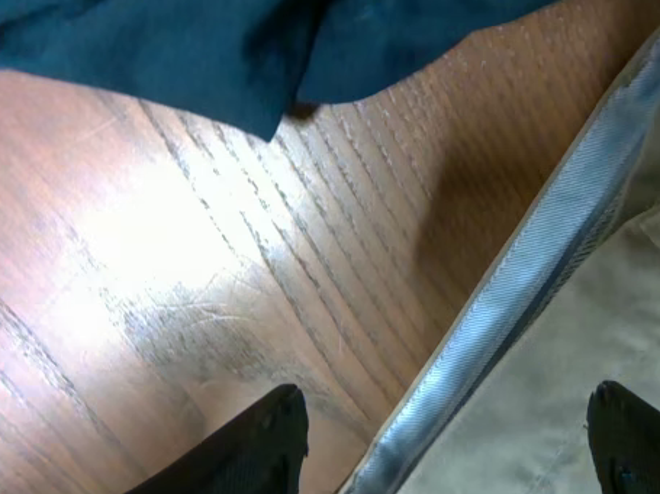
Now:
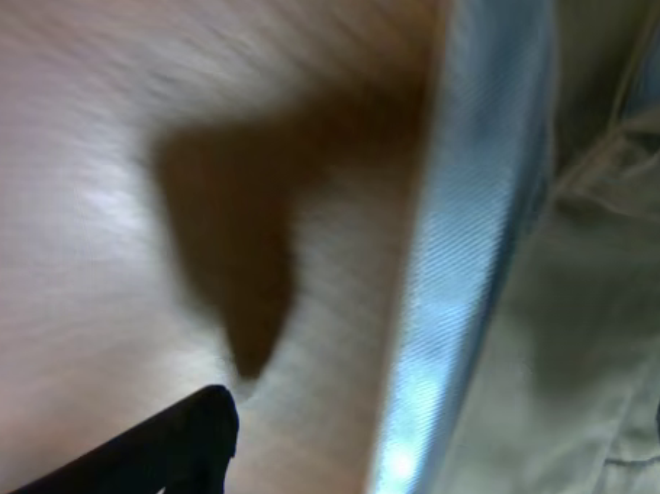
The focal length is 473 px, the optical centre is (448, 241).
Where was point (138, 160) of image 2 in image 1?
[431, 201]
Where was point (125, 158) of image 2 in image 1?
[426, 199]
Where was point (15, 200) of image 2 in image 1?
[359, 205]
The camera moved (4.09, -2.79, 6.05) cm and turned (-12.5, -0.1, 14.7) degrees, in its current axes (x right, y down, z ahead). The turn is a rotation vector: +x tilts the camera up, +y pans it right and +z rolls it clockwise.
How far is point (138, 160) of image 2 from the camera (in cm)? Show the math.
Same point in image 1: (431, 201)
Lens distortion: small
Without the rotation = (431, 201) rotated by (12.5, 0.1, -14.7) degrees = (408, 100)
Parallax in x = 408 - 138 = 270 px
Pixels from centre = 408 - 448 = -40 px
Depth = (focal length * move right - pixels from centre * move ahead) / parallax = (473 * 4.09 - (-40) * 6.05) / 270 = (1934.57 - (-242)) / 270 = 2176.57 / 270 = 8.1 cm
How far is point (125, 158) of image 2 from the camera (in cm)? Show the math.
Same point in image 1: (426, 199)
Lens distortion: small
Without the rotation = (426, 199) rotated by (12.5, 0.1, -14.7) degrees = (402, 100)
Parallax in x = 402 - 125 = 277 px
Pixels from centre = 402 - 448 = -46 px
Depth = (focal length * move right - pixels from centre * move ahead) / parallax = (473 * 4.09 - (-46) * 6.05) / 277 = (1934.57 - (-278.3)) / 277 = 2212.87 / 277 = 8.0 cm
